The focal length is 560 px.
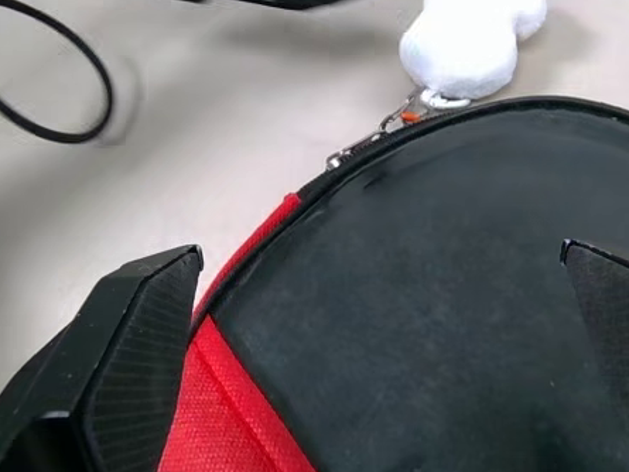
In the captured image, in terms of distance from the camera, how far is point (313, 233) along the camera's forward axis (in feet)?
0.631

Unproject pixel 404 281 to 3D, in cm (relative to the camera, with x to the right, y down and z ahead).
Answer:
(2.8, 1.4, 17.6)

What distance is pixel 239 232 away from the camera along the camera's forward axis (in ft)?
0.719

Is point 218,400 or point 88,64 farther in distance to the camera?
point 88,64

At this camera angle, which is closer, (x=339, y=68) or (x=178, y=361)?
(x=178, y=361)

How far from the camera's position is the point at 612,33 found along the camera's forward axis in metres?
0.232

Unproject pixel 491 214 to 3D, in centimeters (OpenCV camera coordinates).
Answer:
(5.8, -0.7, 18.2)

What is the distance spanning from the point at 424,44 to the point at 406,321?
12.4cm

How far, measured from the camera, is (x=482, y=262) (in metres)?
0.175

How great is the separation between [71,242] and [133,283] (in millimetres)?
176

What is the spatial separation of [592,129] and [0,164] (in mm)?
266

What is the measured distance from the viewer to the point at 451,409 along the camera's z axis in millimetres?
152

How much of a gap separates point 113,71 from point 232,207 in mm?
128

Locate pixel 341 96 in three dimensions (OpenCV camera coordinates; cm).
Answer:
(1.2, -6.2, 24.8)

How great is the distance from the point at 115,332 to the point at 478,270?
0.421ft

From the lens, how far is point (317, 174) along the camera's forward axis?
22.6 cm

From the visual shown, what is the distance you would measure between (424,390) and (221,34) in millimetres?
220

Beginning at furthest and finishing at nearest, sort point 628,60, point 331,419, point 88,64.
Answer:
point 88,64 → point 628,60 → point 331,419

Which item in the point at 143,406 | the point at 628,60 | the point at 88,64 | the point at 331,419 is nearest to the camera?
the point at 143,406

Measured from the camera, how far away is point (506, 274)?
0.561 feet

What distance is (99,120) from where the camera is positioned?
0.910 feet

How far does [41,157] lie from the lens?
0.272 meters
